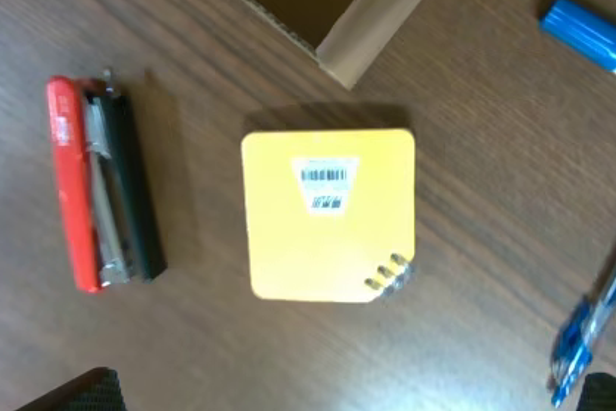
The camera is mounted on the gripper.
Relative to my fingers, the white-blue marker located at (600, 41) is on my right.
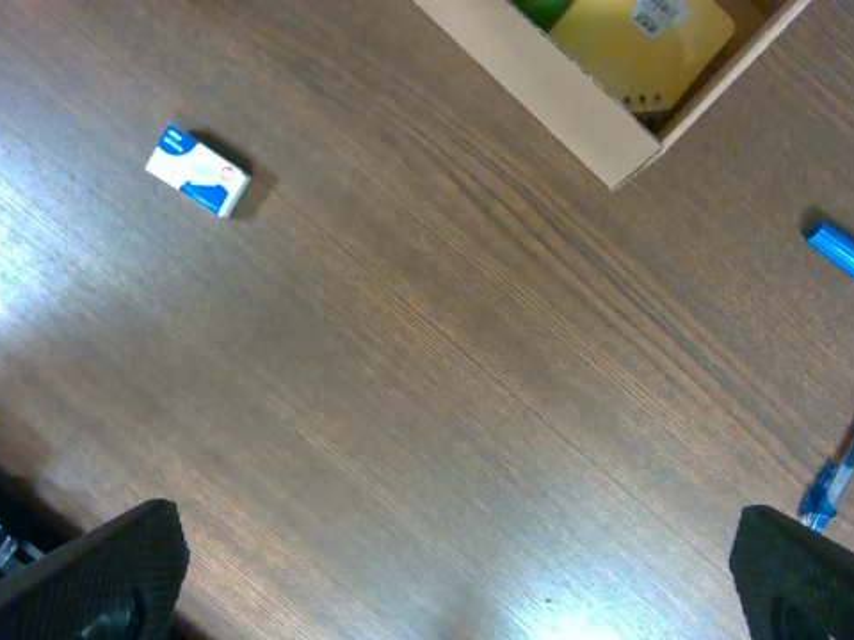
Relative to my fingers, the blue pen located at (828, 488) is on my right.
